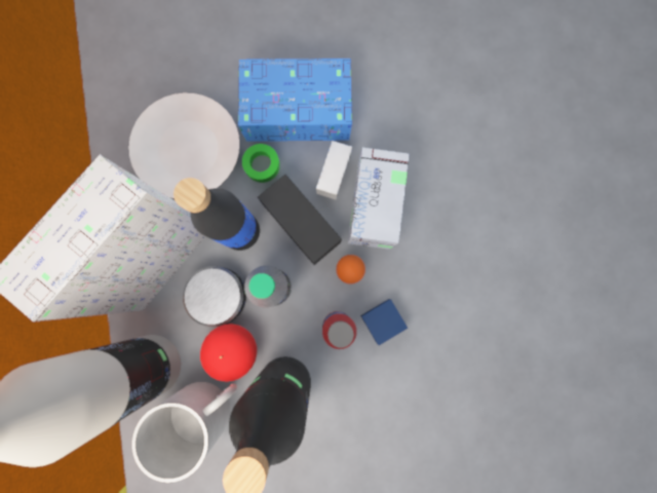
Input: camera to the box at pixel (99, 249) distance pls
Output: 37.9 centimeters
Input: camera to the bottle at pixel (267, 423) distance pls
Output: 35.1 centimeters
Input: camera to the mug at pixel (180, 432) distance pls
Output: 56.7 centimeters
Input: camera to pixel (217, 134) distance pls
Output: 61.7 centimeters
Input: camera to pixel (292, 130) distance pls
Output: 58.4 centimeters
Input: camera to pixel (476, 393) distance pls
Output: 58.2 centimeters
